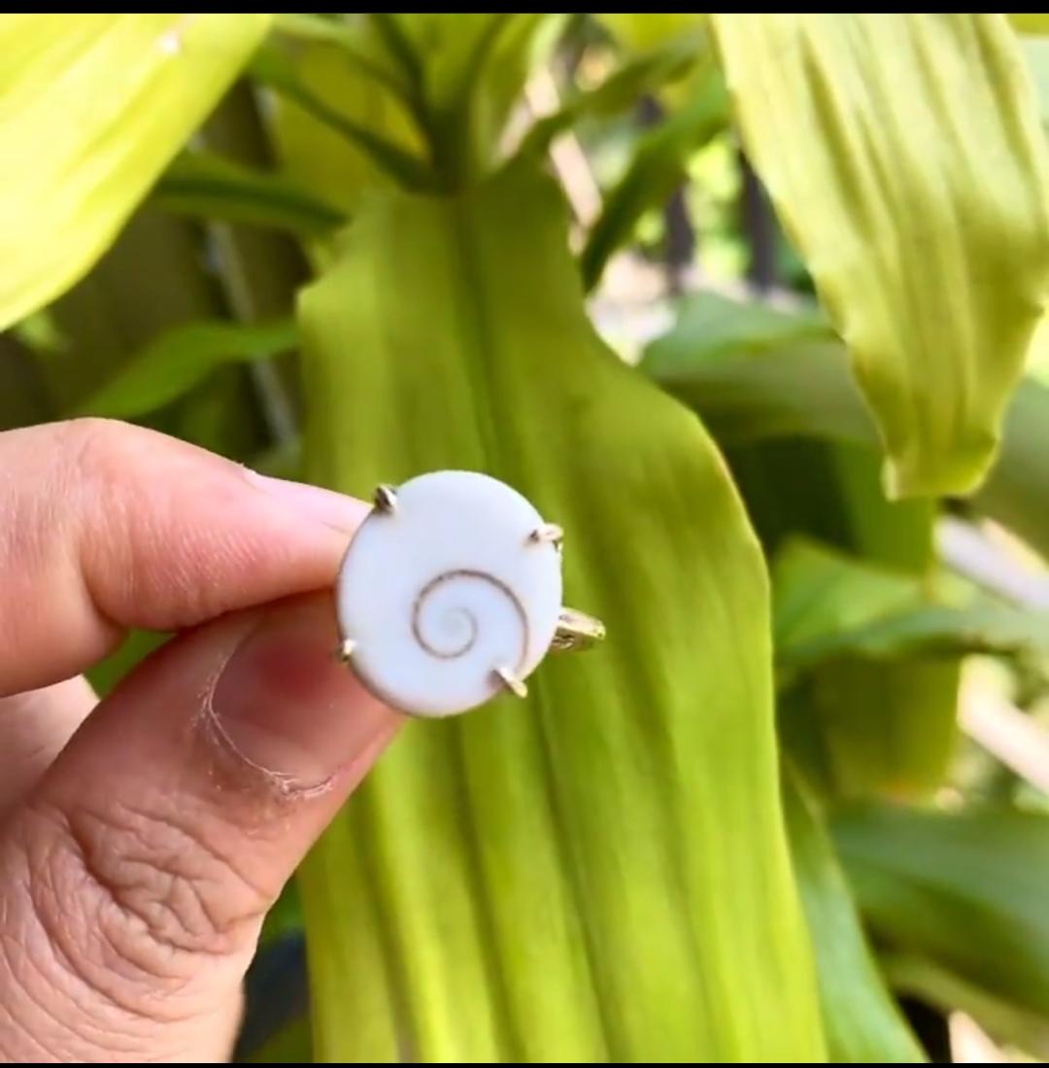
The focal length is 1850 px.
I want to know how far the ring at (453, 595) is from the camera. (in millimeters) 130 mm
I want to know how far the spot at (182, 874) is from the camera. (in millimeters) 154 mm
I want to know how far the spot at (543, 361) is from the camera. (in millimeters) 169 mm
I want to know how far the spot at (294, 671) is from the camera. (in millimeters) 147 mm
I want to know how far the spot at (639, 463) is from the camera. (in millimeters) 163 mm
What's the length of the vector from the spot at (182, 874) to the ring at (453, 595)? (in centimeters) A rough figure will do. 4 cm
